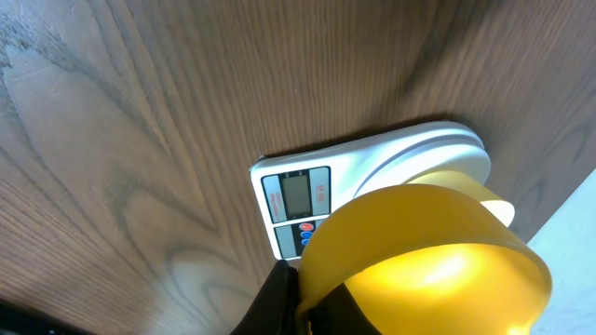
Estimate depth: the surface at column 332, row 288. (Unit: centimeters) Its depth is about 7.1 centimeters.
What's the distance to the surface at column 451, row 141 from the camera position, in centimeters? That's 24.4 centimeters.
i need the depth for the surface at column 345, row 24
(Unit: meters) Its depth is about 0.180 meters.
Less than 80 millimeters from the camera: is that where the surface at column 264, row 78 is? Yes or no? no
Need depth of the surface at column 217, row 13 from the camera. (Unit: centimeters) Roughly 15.7 centimeters from the viewpoint.
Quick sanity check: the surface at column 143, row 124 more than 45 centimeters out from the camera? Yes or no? no
